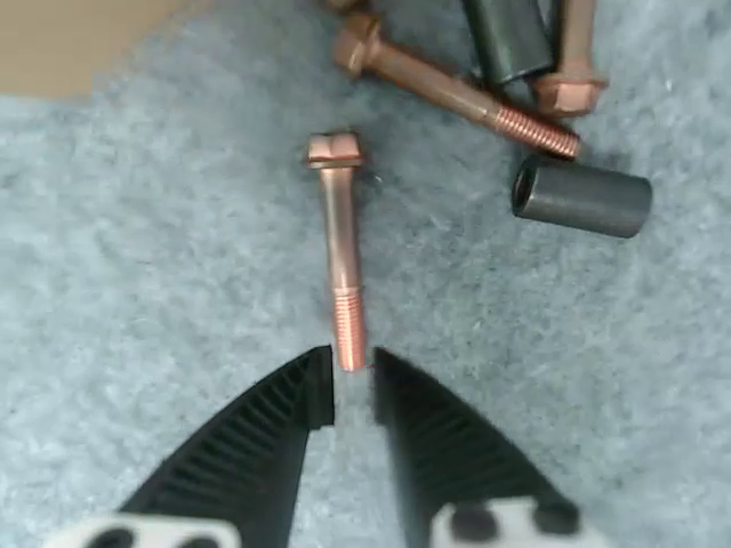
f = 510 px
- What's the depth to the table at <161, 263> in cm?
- 17 cm
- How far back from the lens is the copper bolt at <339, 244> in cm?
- 15 cm
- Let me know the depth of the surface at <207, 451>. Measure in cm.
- 10 cm
